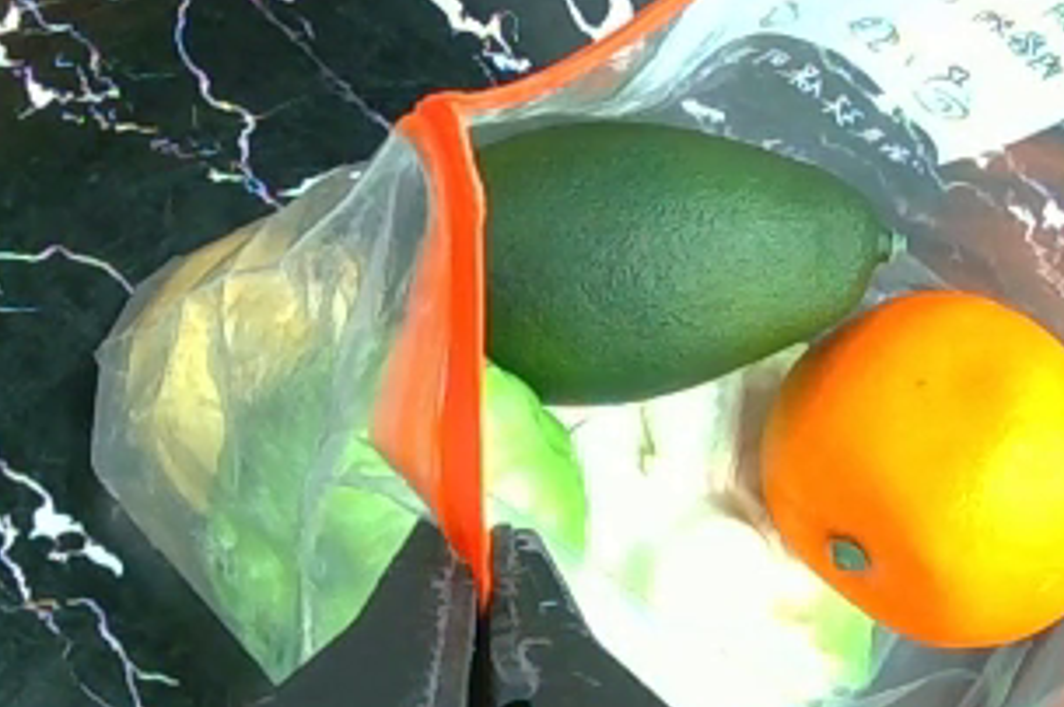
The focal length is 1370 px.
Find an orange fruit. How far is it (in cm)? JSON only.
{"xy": [939, 453], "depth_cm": 26.1}
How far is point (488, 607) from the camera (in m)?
0.120
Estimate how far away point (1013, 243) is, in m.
0.262
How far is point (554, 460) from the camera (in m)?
0.254
